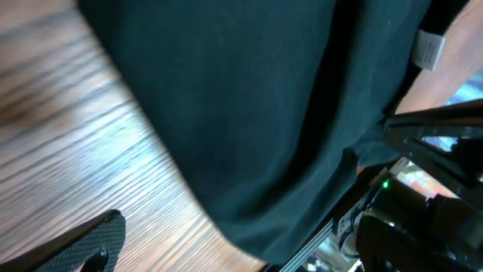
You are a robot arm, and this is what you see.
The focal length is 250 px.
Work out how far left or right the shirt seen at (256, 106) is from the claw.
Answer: right 0.010 m
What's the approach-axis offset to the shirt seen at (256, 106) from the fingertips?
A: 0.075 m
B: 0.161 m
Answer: A
